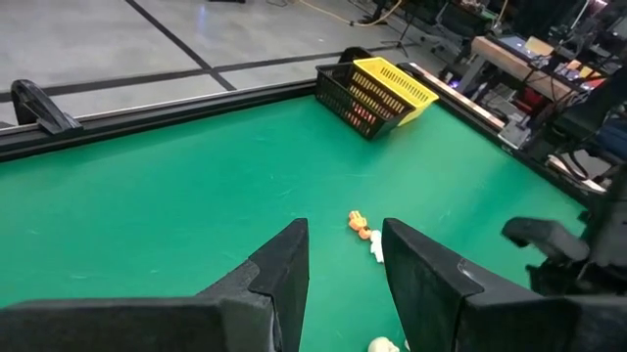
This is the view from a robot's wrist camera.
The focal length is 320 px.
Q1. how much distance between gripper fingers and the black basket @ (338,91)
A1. Roughly 424 millimetres.

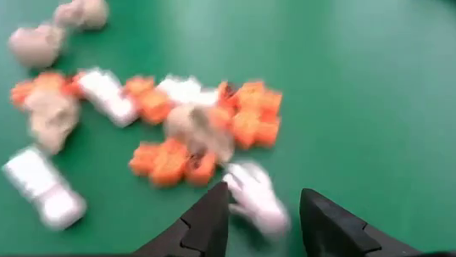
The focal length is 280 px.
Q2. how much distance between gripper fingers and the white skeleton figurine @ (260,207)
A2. Roughly 6 millimetres.

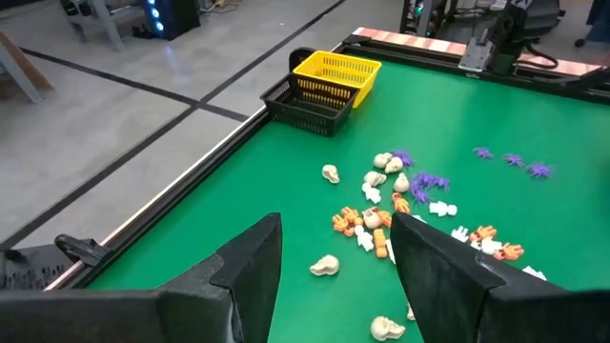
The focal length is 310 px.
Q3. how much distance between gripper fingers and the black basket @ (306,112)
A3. Roughly 433 millimetres.

